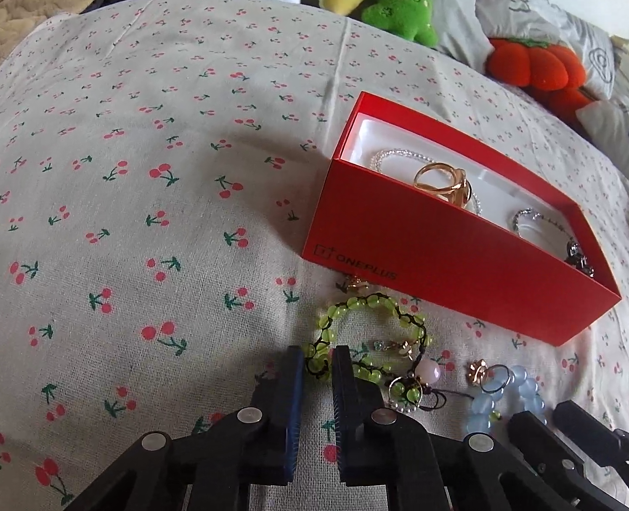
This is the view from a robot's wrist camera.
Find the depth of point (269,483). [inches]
Somewhere near 2.4 in.

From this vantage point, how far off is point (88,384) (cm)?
I'd say 8.5 cm.

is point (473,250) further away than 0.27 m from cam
No

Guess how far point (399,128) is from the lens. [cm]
Maybe 17.8 cm.

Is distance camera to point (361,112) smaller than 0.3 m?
Yes

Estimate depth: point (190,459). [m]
Roughly 0.062 m from the viewpoint.

